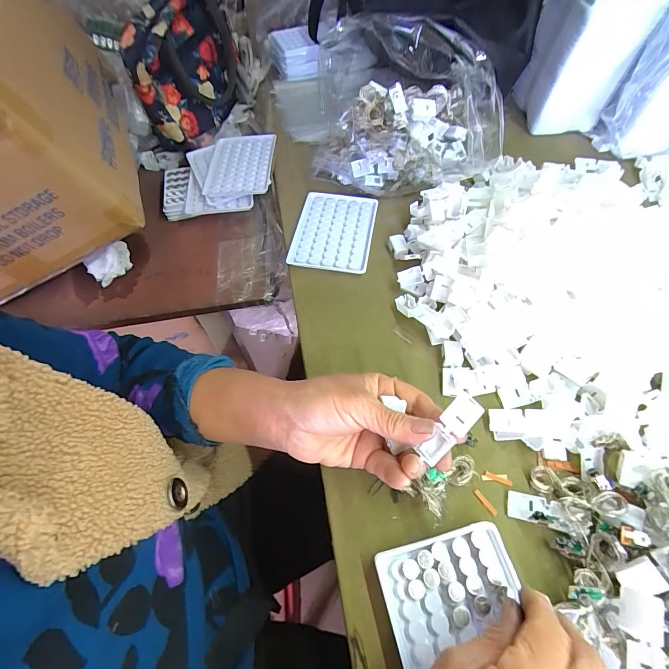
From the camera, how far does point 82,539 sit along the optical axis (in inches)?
8.04

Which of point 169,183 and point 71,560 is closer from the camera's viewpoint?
point 71,560

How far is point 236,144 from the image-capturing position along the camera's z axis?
55.7cm

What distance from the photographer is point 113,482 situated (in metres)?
0.234

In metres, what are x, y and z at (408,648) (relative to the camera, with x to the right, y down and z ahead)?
(0.049, 0.209, 0.232)

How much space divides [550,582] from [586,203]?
361mm

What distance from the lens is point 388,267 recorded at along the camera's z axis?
41.4cm

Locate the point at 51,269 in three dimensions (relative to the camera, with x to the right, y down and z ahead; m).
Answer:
(-0.338, -0.078, 0.417)

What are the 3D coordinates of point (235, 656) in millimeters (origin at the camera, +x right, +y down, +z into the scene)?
(-87, 283, 308)

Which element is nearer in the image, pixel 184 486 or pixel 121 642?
pixel 121 642

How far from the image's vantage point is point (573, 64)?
1.525ft

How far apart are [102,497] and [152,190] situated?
48.0cm

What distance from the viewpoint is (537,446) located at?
29.5 cm

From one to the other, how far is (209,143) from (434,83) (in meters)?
0.343

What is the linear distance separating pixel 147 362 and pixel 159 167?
0.423 metres

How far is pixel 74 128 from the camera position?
354 mm

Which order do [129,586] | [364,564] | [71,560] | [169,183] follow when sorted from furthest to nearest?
[169,183] → [364,564] → [129,586] → [71,560]

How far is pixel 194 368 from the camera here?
1.019 ft

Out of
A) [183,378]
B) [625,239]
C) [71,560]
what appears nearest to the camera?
[71,560]

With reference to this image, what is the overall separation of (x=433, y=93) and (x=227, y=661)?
2.070 feet

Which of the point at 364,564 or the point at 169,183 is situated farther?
the point at 169,183

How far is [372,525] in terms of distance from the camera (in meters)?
0.279

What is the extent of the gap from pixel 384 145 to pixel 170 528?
439mm
